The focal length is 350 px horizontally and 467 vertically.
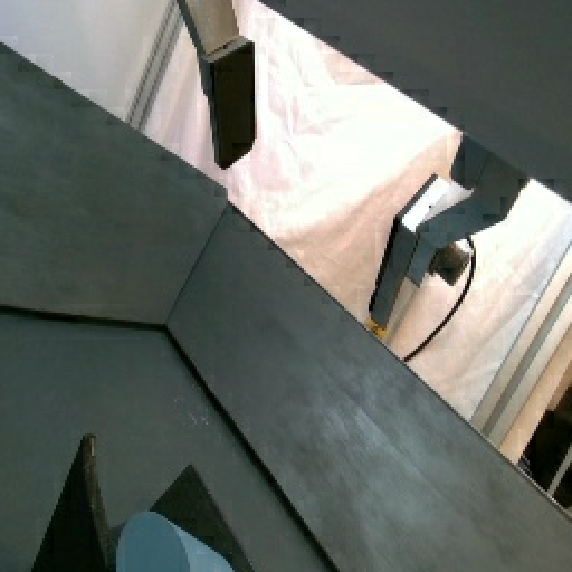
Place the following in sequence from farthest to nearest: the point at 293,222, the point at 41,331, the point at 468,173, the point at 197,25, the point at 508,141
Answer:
the point at 293,222, the point at 41,331, the point at 197,25, the point at 468,173, the point at 508,141

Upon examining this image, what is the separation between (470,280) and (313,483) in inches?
11.96

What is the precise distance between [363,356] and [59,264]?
14.41 inches

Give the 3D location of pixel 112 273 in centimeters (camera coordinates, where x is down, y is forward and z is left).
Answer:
(-1.4, 42.7, 20.4)

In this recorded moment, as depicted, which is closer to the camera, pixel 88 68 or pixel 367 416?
pixel 367 416

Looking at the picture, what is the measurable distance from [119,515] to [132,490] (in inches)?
0.87

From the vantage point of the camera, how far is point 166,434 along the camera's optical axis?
344 mm

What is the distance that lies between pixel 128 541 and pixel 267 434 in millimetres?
251

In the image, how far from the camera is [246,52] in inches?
5.51

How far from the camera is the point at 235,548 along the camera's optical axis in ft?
0.800

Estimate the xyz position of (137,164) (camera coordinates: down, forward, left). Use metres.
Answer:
(-0.128, 0.477, 0.194)

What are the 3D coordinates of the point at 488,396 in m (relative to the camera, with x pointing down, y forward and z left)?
(0.106, 0.454, -0.274)

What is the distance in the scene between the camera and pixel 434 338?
0.525 meters

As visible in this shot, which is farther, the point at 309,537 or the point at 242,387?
the point at 242,387

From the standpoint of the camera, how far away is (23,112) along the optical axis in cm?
36.2

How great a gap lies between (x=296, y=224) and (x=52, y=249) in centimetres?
38.9

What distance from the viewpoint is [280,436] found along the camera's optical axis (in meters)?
0.399

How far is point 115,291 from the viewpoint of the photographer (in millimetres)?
427

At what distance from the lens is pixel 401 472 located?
0.376 metres

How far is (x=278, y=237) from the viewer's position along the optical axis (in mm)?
650

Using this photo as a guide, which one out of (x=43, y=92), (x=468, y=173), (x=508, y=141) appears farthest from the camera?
(x=43, y=92)

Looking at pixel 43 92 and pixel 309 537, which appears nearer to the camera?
pixel 309 537

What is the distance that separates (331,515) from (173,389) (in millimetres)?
202
